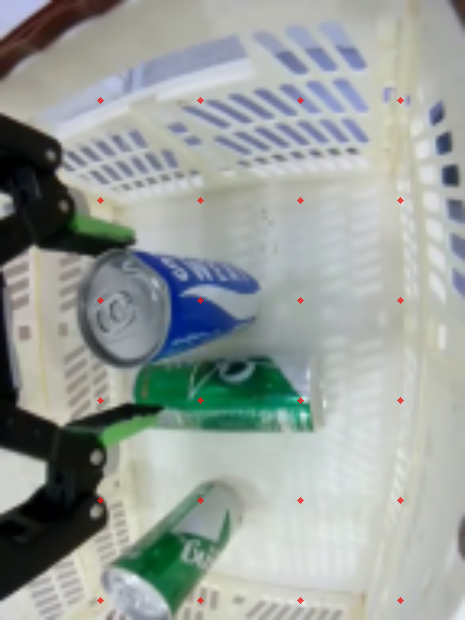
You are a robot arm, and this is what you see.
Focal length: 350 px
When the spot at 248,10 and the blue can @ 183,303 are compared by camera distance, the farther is the blue can @ 183,303.
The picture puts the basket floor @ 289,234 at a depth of 25.1 centimetres.
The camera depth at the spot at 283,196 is 25.1 centimetres.
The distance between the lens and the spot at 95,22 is 7.7 centimetres.
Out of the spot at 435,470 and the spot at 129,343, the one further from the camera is the spot at 129,343.
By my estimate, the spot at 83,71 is 10.6 centimetres from the camera.
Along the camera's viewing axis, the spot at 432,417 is 11.9 centimetres out.
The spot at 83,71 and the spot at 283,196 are 17.6 centimetres apart.
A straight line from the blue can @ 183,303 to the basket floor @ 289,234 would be 13.3 centimetres long.
